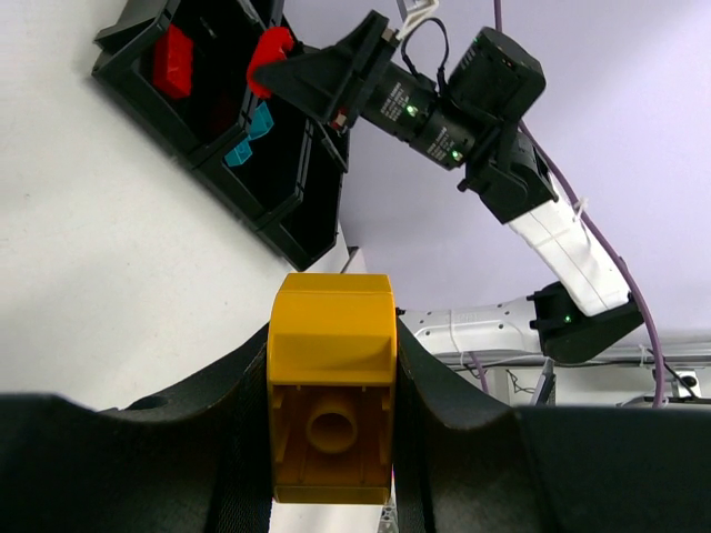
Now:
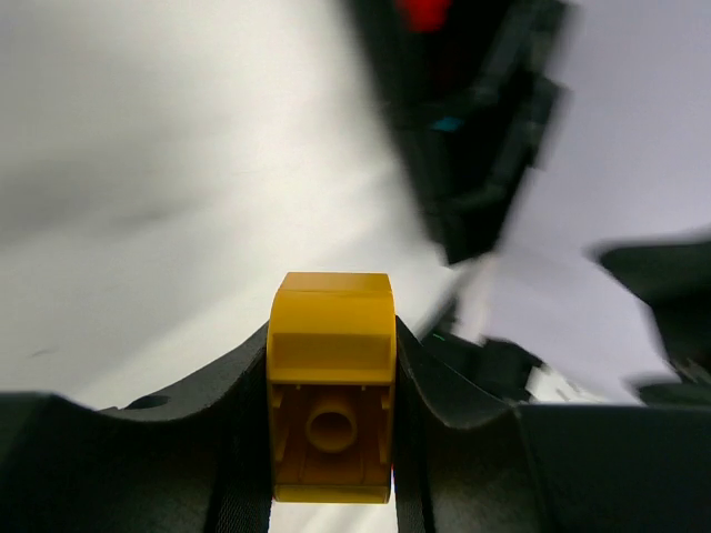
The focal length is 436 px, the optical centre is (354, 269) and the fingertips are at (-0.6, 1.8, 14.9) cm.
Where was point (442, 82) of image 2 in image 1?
[214, 129]
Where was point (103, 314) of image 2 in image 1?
out of view
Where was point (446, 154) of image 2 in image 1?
[241, 183]
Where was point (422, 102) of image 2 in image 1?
[199, 147]
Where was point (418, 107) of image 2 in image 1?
[196, 151]
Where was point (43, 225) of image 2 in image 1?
out of view
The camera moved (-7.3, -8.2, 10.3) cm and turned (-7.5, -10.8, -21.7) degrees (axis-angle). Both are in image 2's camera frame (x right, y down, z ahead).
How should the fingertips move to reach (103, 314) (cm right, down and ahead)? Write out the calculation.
In image 1: out of view, so can't triangulate
Depth ~ 19.7 cm
Right of the camera = (x - centre x) * depth / focal length = (103 - 354) * 19.7 / 436 = -11.3 cm
Down from the camera = (y - centre y) * depth / focal length = (314 - 269) * 19.7 / 436 = 2.0 cm
Offset = (right, down, depth) - fingertips = (-11.3, 2.0, 19.7) - (-0.6, 1.8, 14.9) = (-10.7, 0.2, 4.8) cm
Would the fingertips close on that exact spot? no
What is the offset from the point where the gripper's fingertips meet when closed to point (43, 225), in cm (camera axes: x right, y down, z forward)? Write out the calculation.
In image 1: out of view, so can't triangulate
Depth ~ 16.5 cm
Right of the camera = (x - centre x) * depth / focal length = (43 - 354) * 16.5 / 436 = -11.8 cm
Down from the camera = (y - centre y) * depth / focal length = (225 - 269) * 16.5 / 436 = -1.7 cm
Offset = (right, down, depth) - fingertips = (-11.8, -1.7, 16.5) - (-0.6, 1.8, 14.9) = (-11.2, -3.5, 1.6) cm
Would the fingertips close on that exact spot? no
